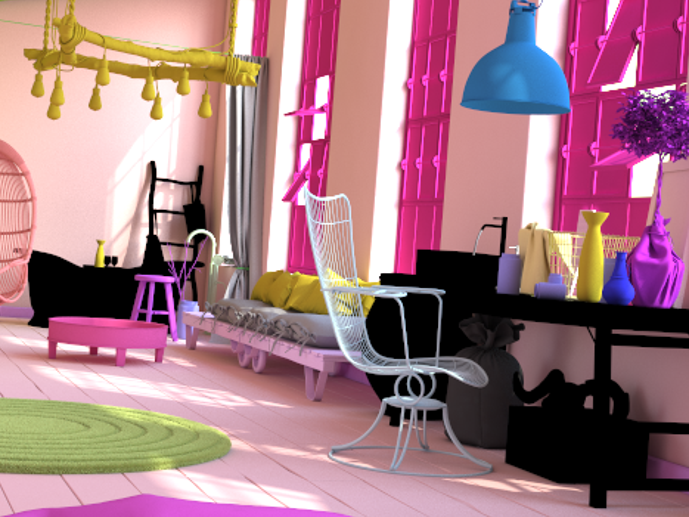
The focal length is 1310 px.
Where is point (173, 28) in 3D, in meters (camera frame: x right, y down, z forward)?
(-1.83, -2.46, 13.97)

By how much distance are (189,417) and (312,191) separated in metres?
4.93

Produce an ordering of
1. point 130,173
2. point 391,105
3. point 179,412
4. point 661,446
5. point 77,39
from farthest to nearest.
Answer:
point 130,173
point 391,105
point 77,39
point 179,412
point 661,446

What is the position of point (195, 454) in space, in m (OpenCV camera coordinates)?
(-0.63, 0.83, 5.57)

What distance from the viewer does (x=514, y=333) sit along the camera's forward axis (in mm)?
6792

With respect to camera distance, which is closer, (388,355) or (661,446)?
(661,446)

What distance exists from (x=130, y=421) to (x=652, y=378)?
2.49m

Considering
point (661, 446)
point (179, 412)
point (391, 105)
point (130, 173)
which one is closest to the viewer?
point (661, 446)

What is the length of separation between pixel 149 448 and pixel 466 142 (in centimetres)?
345

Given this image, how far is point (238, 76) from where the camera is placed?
939cm

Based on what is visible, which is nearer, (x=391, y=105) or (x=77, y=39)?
(x=77, y=39)

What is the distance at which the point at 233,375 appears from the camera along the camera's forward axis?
30.6ft

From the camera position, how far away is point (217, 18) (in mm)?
14136

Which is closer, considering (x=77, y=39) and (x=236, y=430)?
(x=236, y=430)

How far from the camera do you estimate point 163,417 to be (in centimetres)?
655

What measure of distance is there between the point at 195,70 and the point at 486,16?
8.20ft

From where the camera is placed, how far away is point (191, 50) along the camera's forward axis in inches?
368

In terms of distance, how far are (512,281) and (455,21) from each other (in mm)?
3138

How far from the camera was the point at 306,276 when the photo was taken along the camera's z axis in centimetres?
971

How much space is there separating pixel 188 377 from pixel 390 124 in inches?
94.0

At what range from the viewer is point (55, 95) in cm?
894

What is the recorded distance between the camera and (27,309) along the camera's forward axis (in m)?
13.5

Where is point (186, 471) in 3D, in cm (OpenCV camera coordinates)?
(-65, 87, 534)
